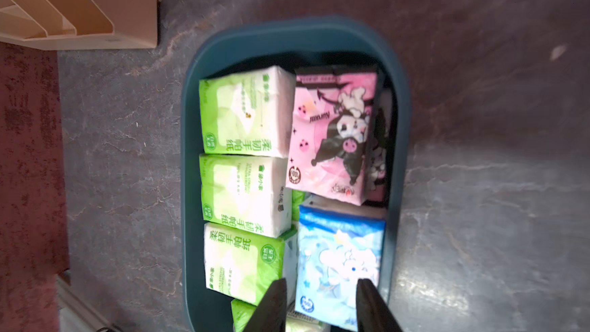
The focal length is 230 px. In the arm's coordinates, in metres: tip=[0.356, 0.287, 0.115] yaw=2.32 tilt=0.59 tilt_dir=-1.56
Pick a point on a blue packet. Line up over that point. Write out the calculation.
Blue packet: at (341, 240)
Going straight down, the gripper lands at: (351, 250)
Error right in the image: about -0.007 m
Error up in the image: about 0.005 m
Image right, in the arm's axes = (cos(yaw), sin(yaw)) = (cos(2.32), sin(2.32)) = (-0.681, 0.732)
Image up, in the arm's axes = (-sin(yaw), cos(yaw)) = (-0.732, -0.681)
Move = error right * image right + error up * image up = -0.007 * (-0.681, 0.732) + 0.005 * (-0.732, -0.681) = (0.001, -0.009) m
Target = tip + move = (0.356, 0.287) + (0.001, -0.009) = (0.357, 0.278) m
Distance to move = sqrt(0.001^2 + (-0.009)^2) = 0.009 m
Already lined up (within 0.02 m)? 0.009 < 0.02, so yes
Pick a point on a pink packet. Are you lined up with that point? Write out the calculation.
Pink packet: at (334, 99)
Going straight down, the gripper lands at: (351, 250)
Error right in the image: about -0.009 m
Error up in the image: about 0.081 m
Image right, in the arm's axes = (cos(yaw), sin(yaw)) = (cos(2.32), sin(2.32)) = (-0.681, 0.732)
Image up, in the arm's axes = (-sin(yaw), cos(yaw)) = (-0.732, -0.681)
Move = error right * image right + error up * image up = -0.009 * (-0.681, 0.732) + 0.081 * (-0.732, -0.681) = (-0.053, -0.062) m
Target = tip + move = (0.356, 0.287) + (-0.053, -0.062) = (0.303, 0.225) m
Distance to move = sqrt((-0.053)^2 + (-0.062)^2) = 0.082 m
Lined up (within 0.02 m)? 0.082 >= 0.02, so no
